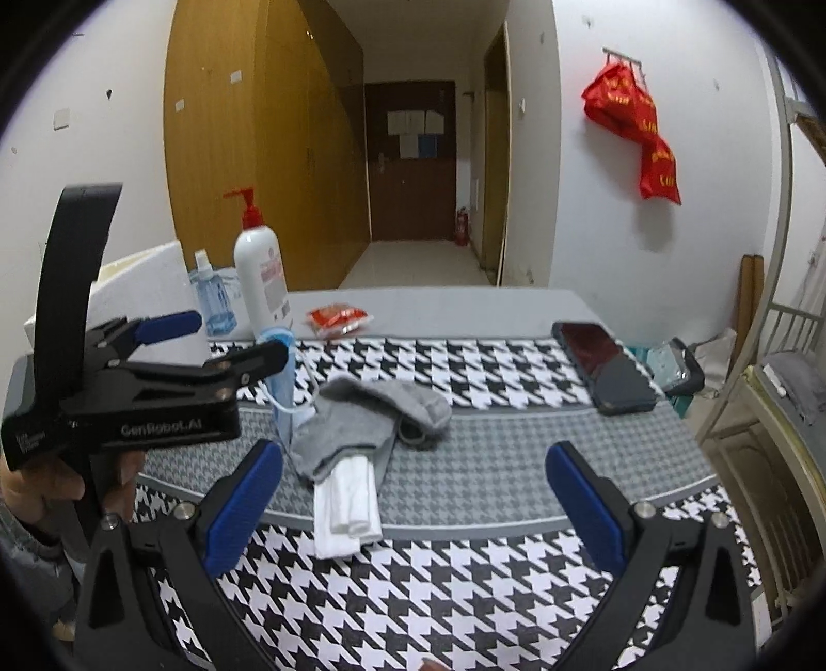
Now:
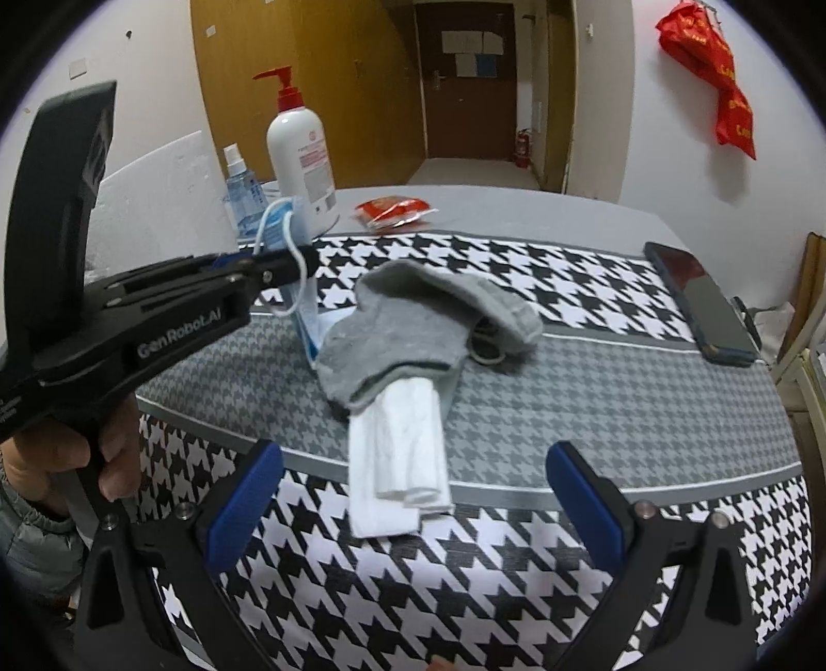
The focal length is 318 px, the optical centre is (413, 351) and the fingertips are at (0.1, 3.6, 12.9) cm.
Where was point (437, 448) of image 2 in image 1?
[369, 498]
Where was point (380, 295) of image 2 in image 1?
[330, 401]
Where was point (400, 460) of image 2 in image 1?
[344, 506]
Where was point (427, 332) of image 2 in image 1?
[363, 424]
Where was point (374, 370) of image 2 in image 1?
[327, 453]
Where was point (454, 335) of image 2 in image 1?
[383, 425]
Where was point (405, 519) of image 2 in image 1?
[351, 545]
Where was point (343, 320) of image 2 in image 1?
[307, 422]
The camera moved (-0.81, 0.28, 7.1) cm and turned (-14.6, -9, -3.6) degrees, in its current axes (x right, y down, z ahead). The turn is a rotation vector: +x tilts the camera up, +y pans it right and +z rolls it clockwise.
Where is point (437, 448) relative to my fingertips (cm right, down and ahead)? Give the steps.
Match in image 1: (369, 498)
Lens distortion: too large to triangulate
Estimated depth ≈ 12.5 cm
Right of the camera ≈ 1.0 cm
Down from the camera ≈ 4.0 cm
Offset = (right, down, depth) − fingertips = (1.0, 4.0, 12.5) − (0.1, 3.6, 12.9) = (0.9, 0.4, -0.4) cm
Between the fingers? yes
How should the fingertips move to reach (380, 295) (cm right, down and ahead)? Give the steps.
Match in image 1: (330, 401)
Lens distortion: too large to triangulate
Estimated depth ≈ 18.2 cm
Right of the camera = (x − centre x) × depth / focal length = (380 − 413) × 18.2 / 318 = -1.9 cm
Down from the camera = (y − centre y) × depth / focal length = (295 − 351) × 18.2 / 318 = -3.2 cm
Offset = (right, down, depth) − fingertips = (-1.9, -3.2, 18.2) − (0.1, 3.6, 12.9) = (-2.0, -6.8, 5.3) cm
Between the fingers? no
